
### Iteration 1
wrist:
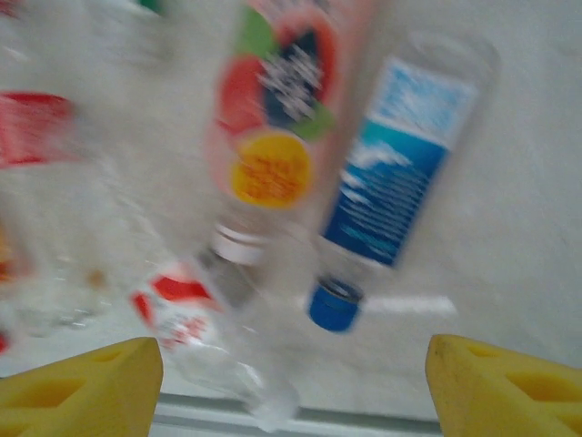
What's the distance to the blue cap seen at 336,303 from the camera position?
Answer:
20.3cm

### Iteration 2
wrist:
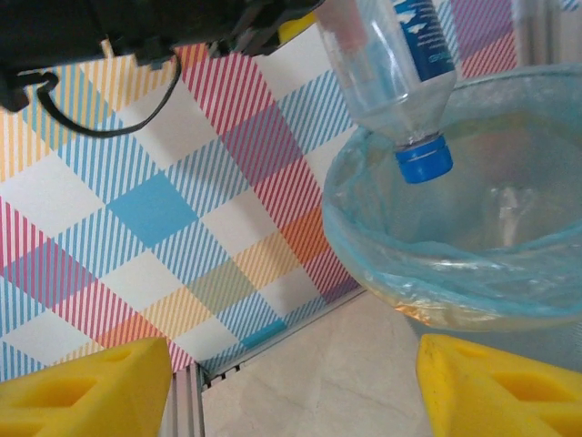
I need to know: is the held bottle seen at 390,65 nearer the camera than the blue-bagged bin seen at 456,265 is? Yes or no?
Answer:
yes
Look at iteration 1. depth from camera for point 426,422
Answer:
24.1cm
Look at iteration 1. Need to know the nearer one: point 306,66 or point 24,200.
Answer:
point 306,66
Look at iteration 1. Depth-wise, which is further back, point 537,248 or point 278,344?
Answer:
point 278,344
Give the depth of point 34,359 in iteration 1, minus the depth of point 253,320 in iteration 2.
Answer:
-31.9cm
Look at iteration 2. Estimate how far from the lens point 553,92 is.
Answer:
32.7cm
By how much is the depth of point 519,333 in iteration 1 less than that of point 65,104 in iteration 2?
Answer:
18.3cm
